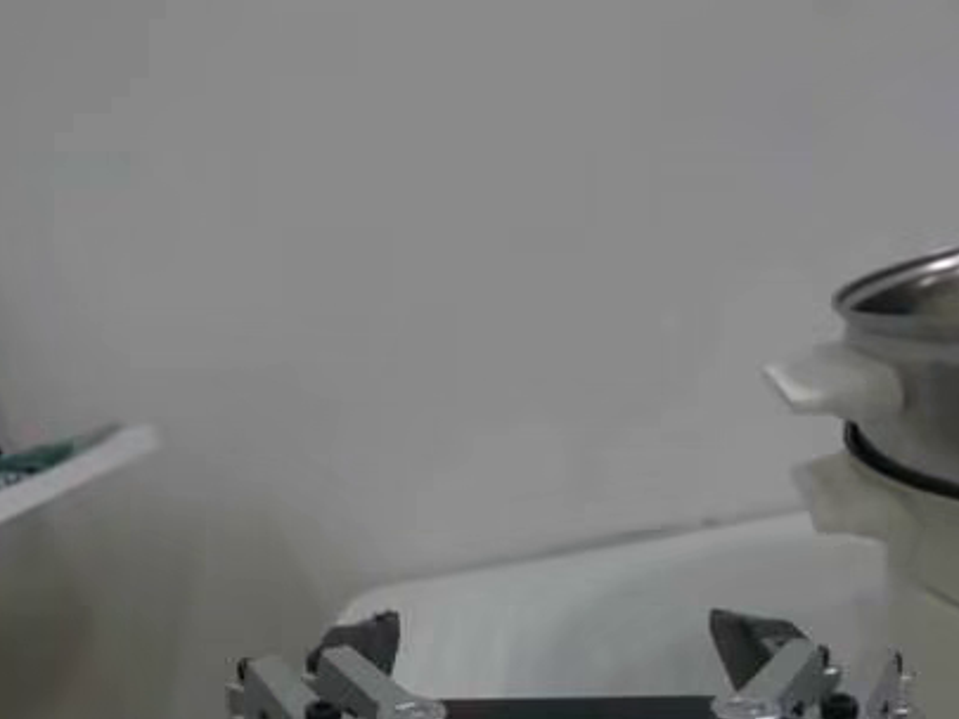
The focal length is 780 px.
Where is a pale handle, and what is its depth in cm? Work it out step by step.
Location: (837, 381)
Opposite edges: (770, 381), (898, 381)
Size in pixels = 898 - 770 = 128 px
Physical size ~ 5.9 cm
Depth = focal length * physical size / size in pixels = 780 * 5.9 / 128 = 36.0 cm
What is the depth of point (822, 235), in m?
0.634
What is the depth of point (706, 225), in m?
0.644
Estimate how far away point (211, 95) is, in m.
0.666
